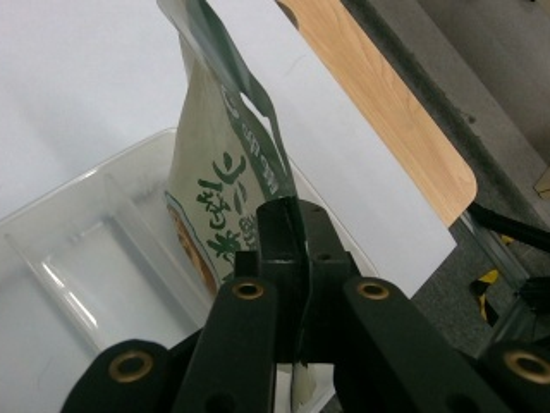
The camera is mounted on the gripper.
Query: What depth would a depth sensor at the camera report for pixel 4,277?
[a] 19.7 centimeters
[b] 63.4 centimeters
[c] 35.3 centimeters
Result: [a]
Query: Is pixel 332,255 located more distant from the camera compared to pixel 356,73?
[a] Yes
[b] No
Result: [b]
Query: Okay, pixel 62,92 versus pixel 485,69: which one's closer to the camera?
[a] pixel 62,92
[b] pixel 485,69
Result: [a]
